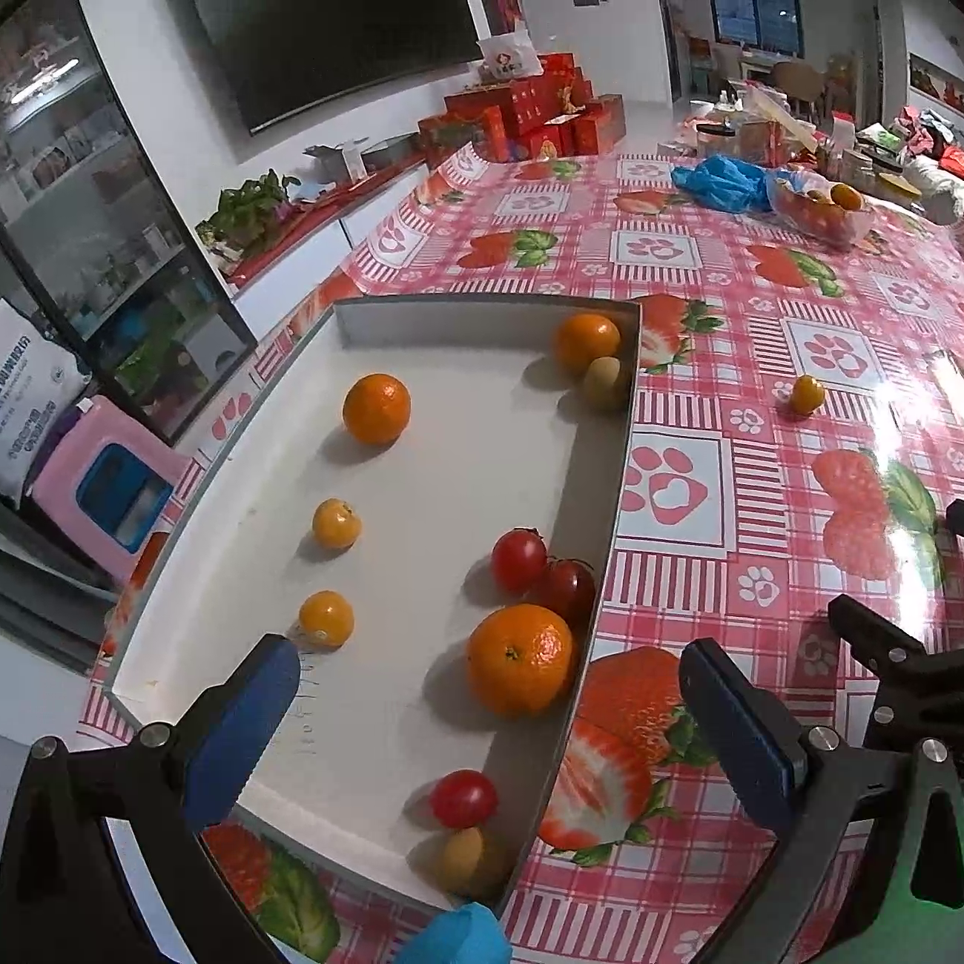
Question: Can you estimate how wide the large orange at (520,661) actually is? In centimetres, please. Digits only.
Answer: 3.6

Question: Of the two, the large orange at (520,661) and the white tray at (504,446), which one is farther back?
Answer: white tray

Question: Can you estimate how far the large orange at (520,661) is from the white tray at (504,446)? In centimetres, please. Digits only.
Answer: 12.2

